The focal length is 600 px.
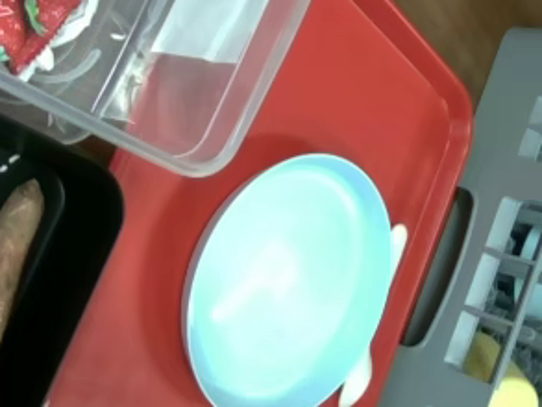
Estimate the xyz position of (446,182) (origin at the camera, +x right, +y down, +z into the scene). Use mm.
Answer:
(149, -18, 496)

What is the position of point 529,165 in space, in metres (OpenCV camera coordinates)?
(0.216, -0.032, 0.482)

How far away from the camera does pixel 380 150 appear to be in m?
0.45

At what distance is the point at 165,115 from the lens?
251 mm

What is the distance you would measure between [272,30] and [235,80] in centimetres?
2.4

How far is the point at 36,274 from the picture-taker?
0.956 ft

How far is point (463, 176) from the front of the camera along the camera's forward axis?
1.697 ft

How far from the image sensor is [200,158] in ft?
0.74

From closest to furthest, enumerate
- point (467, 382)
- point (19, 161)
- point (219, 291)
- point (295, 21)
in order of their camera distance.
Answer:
point (295, 21) → point (19, 161) → point (219, 291) → point (467, 382)

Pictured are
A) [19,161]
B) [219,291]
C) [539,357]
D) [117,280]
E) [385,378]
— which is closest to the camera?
[19,161]

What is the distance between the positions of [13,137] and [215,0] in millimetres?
103

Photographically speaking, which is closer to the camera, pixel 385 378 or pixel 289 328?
pixel 289 328

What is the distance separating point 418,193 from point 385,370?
0.15 meters

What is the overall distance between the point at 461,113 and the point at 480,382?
0.22 metres

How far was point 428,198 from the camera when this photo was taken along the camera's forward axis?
501 millimetres

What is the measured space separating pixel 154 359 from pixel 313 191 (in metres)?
0.15

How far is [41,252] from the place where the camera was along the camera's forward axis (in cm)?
29.2

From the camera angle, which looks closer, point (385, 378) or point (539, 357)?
point (385, 378)

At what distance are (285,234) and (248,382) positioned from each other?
103 mm

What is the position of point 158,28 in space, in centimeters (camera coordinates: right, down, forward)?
(-5.1, -8.1, 29.1)

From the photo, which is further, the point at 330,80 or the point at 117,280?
the point at 330,80

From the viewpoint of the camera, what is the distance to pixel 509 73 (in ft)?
1.70

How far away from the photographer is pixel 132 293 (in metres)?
0.33
